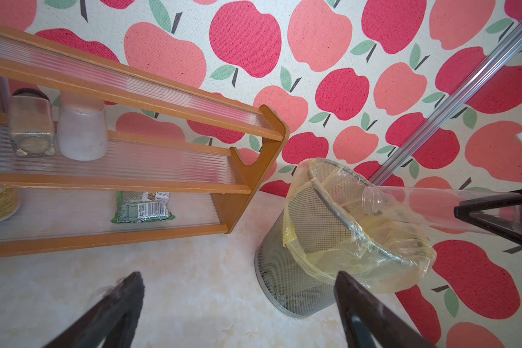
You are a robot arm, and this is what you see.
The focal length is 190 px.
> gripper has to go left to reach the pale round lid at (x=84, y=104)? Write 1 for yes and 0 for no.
1
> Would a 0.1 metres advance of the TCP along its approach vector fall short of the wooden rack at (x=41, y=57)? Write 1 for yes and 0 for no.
1
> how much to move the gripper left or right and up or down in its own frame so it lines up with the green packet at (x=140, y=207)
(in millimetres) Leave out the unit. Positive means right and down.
[-215, 167]
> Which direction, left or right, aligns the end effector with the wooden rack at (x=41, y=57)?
left
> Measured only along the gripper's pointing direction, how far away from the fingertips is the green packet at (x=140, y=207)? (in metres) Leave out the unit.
0.279
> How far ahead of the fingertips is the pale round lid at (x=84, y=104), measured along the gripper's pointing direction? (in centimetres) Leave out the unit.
21.5
